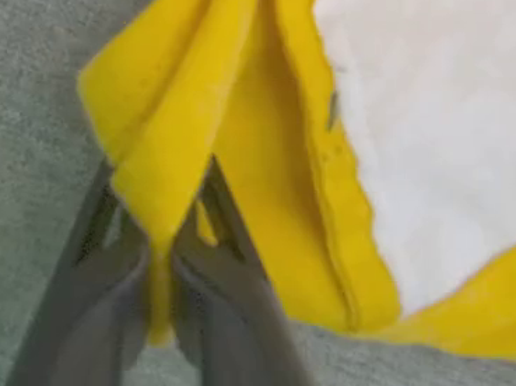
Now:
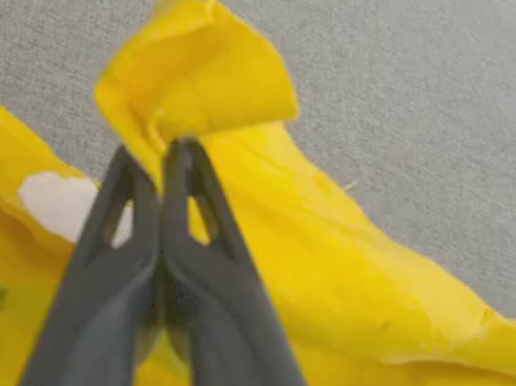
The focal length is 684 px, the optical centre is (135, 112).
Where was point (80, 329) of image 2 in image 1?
on the gripper
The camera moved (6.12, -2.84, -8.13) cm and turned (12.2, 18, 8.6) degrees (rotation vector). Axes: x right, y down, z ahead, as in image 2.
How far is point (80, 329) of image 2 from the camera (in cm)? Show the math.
Same point in image 1: it moves with the camera, so can't triangulate
Depth by eye: about 7.0 cm
